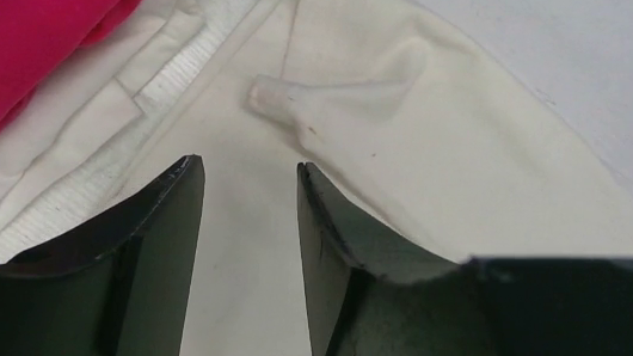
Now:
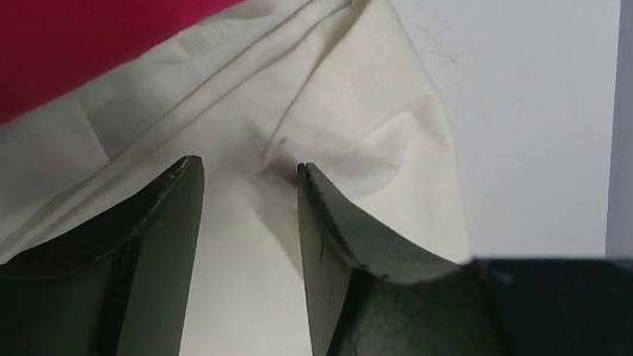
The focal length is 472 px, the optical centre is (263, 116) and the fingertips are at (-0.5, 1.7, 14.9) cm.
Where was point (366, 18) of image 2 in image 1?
out of view
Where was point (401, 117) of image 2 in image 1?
[409, 42]
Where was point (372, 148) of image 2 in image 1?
[386, 75]
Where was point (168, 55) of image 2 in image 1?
[166, 45]
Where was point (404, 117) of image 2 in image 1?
[412, 42]
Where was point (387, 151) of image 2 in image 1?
[404, 74]
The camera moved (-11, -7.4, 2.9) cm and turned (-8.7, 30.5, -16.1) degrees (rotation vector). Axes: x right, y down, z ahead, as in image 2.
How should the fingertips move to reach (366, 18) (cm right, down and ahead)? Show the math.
Same point in image 1: out of view, so can't triangulate
Depth by eye ≈ 18.4 cm
Right of the camera = (x - centre x) * depth / focal length = (366 - 263) * 18.4 / 472 = 4.0 cm
Down from the camera = (y - centre y) * depth / focal length = (18 - 116) * 18.4 / 472 = -3.8 cm
Offset = (right, down, depth) - fingertips = (4.0, -3.8, 18.4) - (-0.5, 1.7, 14.9) = (4.5, -5.5, 3.5) cm
Between the fingers? no
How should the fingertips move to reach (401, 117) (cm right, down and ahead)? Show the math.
Same point in image 1: (409, 42)
Lens distortion: small
Corrected for the turn = (409, 42) rotated by (8.7, -30.5, 16.1) degrees = (180, -23)
Shift in x = 180 - 401 = -221 px
Pixels from centre = 180 - 263 = -83 px
Depth = (focal length * move right - pixels from centre * move ahead) / shift = (472 * (-11) - (-83) * 2.9) / (-221) = (-5192 - (-240.7)) / (-221) = -4951.3 / (-221) = 22.4 cm
Right of the camera = (x - centre x) * depth / focal length = (401 - 263) * 22.4 / 472 = 6.5 cm
Down from the camera = (y - centre y) * depth / focal length = (117 - 116) * 22.4 / 472 = 0.0 cm
Offset = (right, down, depth) - fingertips = (6.5, 0.0, 22.4) - (-0.5, 1.7, 14.9) = (7.0, -1.7, 7.5) cm
Between the fingers? no
